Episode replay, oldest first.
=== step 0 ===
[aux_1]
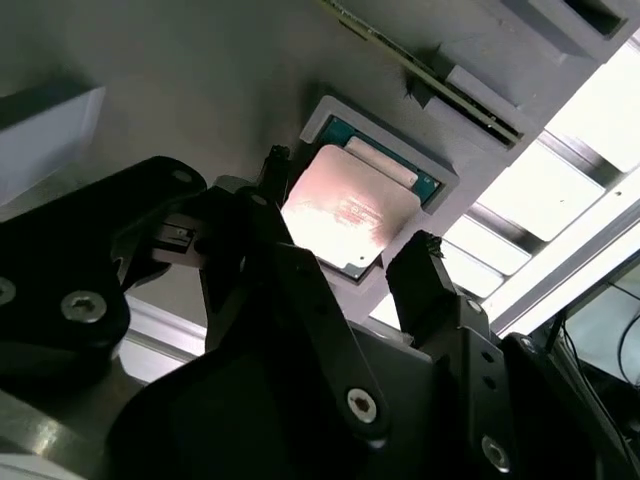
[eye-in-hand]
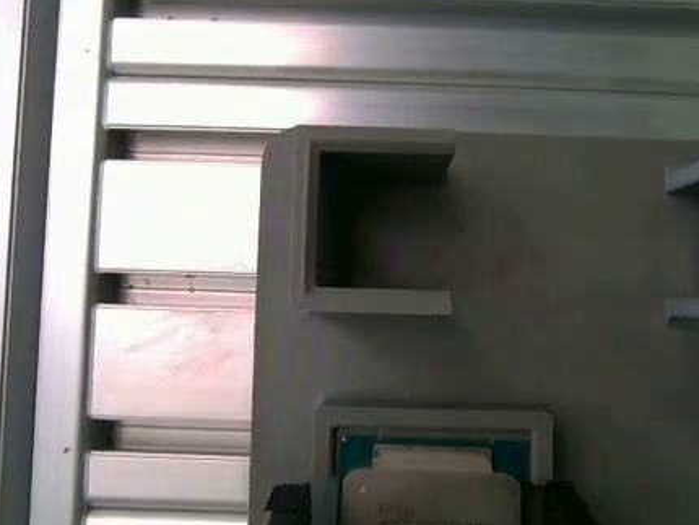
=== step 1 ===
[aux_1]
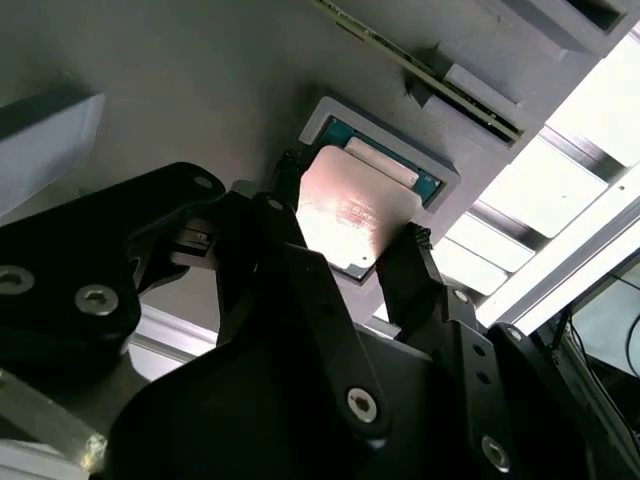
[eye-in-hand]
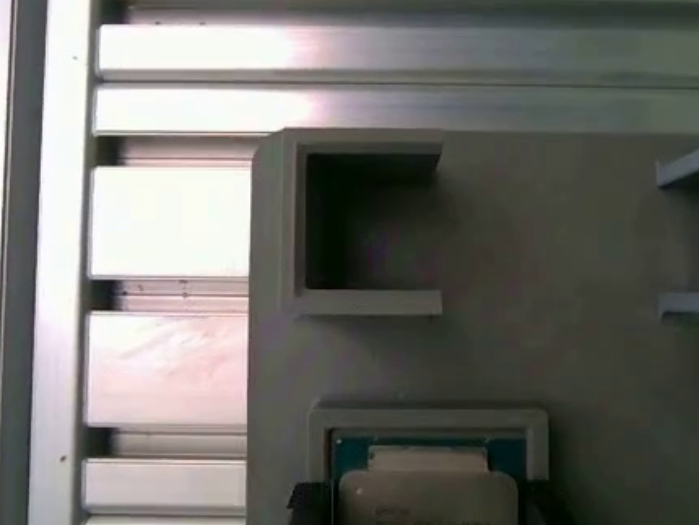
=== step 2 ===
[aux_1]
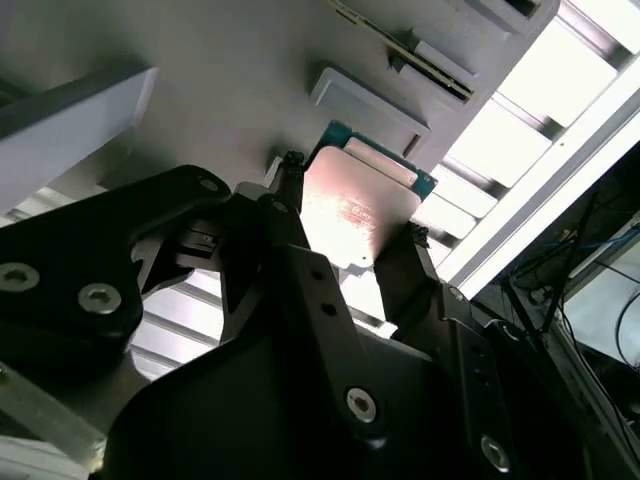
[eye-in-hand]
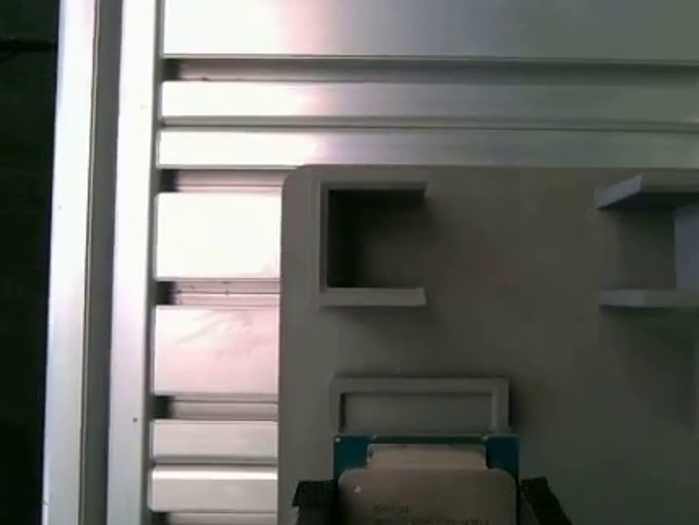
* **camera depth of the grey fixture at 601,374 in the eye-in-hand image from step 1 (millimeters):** 165
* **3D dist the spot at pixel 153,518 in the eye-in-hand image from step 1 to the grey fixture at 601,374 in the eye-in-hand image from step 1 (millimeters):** 126
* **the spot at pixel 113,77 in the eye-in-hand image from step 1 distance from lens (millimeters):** 184
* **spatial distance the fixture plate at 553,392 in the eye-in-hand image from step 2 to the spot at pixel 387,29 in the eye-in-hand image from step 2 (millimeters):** 140
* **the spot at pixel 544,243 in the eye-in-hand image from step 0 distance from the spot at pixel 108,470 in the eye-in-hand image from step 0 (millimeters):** 133
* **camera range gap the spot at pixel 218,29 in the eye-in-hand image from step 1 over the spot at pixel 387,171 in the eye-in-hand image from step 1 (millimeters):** 29
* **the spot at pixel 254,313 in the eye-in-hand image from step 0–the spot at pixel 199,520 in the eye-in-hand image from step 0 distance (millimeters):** 59
